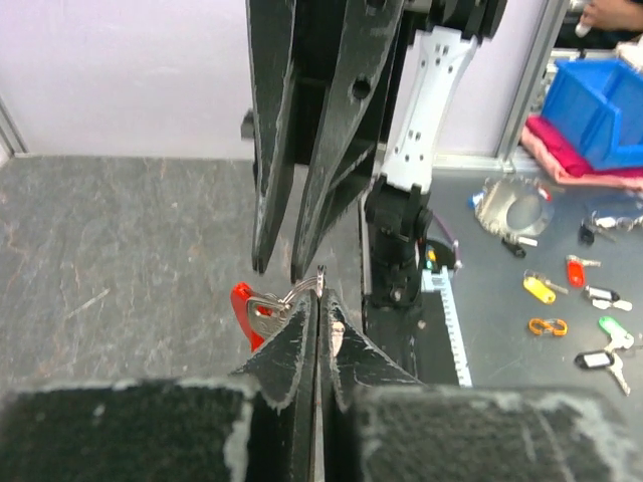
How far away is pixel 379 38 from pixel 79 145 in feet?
3.04

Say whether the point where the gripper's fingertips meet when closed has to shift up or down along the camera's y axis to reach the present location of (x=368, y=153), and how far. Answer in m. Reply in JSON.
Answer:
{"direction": "up", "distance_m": 0.062}

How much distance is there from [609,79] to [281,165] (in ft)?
3.31

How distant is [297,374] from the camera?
8.0 centimetres

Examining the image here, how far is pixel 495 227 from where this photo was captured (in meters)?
0.73

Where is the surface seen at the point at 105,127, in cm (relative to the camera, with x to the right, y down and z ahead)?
(-43.8, -23.2, 88.1)

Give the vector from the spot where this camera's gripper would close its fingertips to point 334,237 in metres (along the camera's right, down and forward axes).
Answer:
(0.022, -0.025, 0.568)

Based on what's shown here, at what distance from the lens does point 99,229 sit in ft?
2.38

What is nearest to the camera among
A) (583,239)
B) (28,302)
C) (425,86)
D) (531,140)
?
(425,86)

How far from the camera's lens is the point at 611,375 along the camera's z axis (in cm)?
53.8

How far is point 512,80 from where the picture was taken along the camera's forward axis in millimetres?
796

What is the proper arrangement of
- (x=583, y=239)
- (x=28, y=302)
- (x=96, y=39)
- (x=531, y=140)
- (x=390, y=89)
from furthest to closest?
1. (x=531, y=140)
2. (x=96, y=39)
3. (x=583, y=239)
4. (x=28, y=302)
5. (x=390, y=89)

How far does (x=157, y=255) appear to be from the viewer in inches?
26.87

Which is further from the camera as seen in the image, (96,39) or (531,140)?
(531,140)

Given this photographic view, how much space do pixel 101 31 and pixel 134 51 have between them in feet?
0.19

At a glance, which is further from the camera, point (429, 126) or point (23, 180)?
point (23, 180)

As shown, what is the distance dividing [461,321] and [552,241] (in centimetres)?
24.8

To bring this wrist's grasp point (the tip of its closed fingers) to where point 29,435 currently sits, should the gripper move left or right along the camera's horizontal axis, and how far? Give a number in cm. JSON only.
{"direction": "left", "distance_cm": 2.0}

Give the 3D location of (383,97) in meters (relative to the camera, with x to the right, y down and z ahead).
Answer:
(0.028, -0.065, 0.196)

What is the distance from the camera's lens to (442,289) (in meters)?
0.64

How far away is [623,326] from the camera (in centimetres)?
59.2

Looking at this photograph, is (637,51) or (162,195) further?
(637,51)

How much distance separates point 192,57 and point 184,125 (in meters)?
0.14

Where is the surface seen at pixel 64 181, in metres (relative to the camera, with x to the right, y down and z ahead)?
(-0.486, -0.113, 0.820)

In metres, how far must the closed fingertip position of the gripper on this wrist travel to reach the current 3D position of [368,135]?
0.10

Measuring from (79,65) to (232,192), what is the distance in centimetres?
36.6

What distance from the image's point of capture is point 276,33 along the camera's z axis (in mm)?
172
